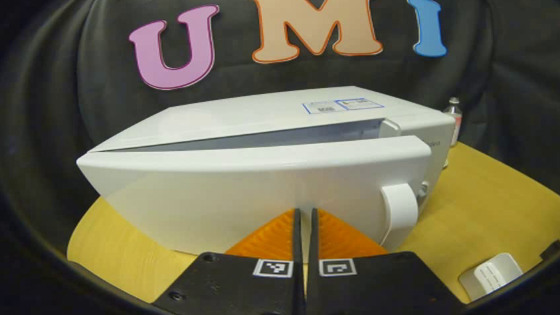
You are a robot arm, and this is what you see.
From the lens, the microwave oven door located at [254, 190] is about 14.0 cm away.
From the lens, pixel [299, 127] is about 17.8 cm away.
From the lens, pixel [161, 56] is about 45.6 cm away.
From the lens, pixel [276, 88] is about 52.0 cm away.
